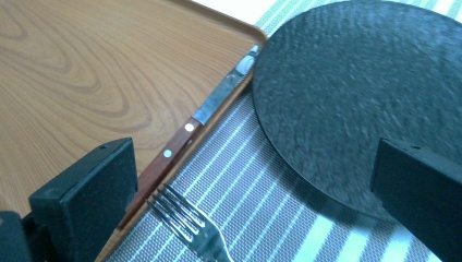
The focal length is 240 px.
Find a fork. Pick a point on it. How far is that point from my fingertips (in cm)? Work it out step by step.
Where the fingertips would meet: pixel (249, 144), depth ≈ 11.2 cm
Fork: pixel (191, 226), depth ≈ 17.2 cm
Forward = object depth - fingertip depth = 17.2 - 11.2 = 6.0 cm
Right of the fingertips ≈ -3.7 cm
Down from the fingertips ≈ 6.3 cm
Straight-line distance = √(forward² + right² + down²) = √(6.0² + (-3.7)² + 6.3²) = 9.5 cm
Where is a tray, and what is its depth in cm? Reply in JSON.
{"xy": [82, 71], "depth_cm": 24.5}
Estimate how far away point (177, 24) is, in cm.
26.8
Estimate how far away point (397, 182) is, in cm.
7.8
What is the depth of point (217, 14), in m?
0.260
